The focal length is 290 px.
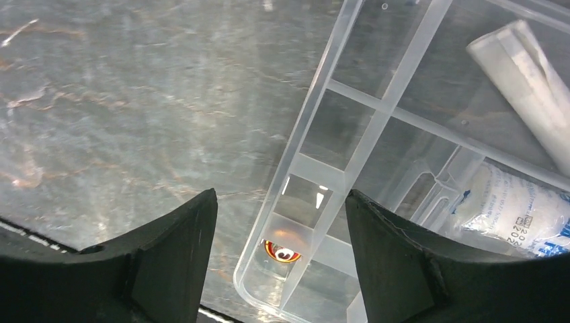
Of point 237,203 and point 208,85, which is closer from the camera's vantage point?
point 208,85

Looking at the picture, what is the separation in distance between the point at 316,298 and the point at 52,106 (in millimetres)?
225

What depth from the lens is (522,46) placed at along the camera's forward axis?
0.131m

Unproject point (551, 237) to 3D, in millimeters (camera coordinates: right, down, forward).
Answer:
(140, 39, 151)

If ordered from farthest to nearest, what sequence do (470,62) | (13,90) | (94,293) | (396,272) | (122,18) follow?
(13,90), (122,18), (470,62), (396,272), (94,293)

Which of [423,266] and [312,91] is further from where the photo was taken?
[312,91]

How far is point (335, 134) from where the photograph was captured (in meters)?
0.163

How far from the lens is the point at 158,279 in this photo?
0.262 feet

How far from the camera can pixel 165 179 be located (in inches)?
7.73

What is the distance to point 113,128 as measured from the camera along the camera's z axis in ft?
0.619

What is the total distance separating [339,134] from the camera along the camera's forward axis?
163 millimetres

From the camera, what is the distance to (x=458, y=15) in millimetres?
131

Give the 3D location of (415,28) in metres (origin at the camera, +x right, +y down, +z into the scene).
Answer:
(0.062, -0.063, 0.136)

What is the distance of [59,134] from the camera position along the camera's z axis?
19.9 centimetres

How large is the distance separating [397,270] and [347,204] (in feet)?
0.208

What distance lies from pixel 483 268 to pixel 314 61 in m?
0.126

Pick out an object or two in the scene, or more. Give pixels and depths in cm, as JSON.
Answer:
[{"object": "divided tray", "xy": [306, 128], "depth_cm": 16.5}]

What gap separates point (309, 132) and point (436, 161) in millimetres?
71
